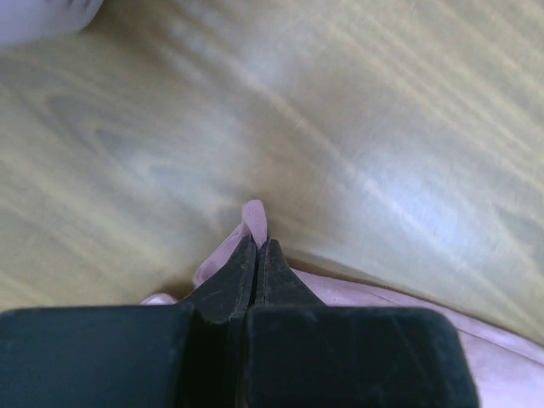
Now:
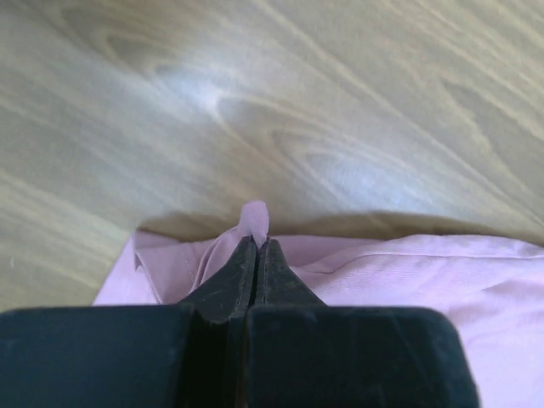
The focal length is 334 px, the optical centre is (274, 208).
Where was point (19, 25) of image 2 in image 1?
[0, 111]
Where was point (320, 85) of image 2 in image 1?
[344, 203]
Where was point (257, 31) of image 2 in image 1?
[272, 136]
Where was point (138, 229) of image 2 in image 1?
hidden
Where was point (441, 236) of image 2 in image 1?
hidden
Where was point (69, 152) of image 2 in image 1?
[49, 247]
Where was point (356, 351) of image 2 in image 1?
on the gripper
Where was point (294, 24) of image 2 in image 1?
[319, 130]
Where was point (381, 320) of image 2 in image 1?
on the gripper
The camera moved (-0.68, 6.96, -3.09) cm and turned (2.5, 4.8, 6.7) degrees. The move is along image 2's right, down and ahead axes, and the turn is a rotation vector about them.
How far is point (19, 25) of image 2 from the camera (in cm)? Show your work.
Match in image 1: (0, 111)
Lens distortion: small
With the camera's turn undone = (0, 111) rotated by (-2.5, -4.8, -6.7) degrees = (-57, 156)
Parallax in y = 156 - 25 = 131 px
Pixels from centre = 156 - 208 = -52 px
Depth = (focal length * move down - pixels from centre * move ahead) / parallax = (334 * 6.96 - (-52) * (-3.09)) / 131 = (2324.64 - 160.68) / 131 = 2163.96 / 131 = 16.5 cm
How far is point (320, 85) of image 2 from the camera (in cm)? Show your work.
Match in image 1: (344, 203)
Lens distortion: small
With the camera's turn undone = (344, 203) rotated by (-2.5, -4.8, -6.7) degrees = (315, 211)
Parallax in y = 211 - 85 = 126 px
Pixels from centre = 211 - 208 = 3 px
Depth = (focal length * move down - pixels from centre * move ahead) / parallax = (334 * 6.96 - 3 * (-3.09)) / 126 = (2324.64 - (-9.27)) / 126 = 2333.91 / 126 = 18.5 cm
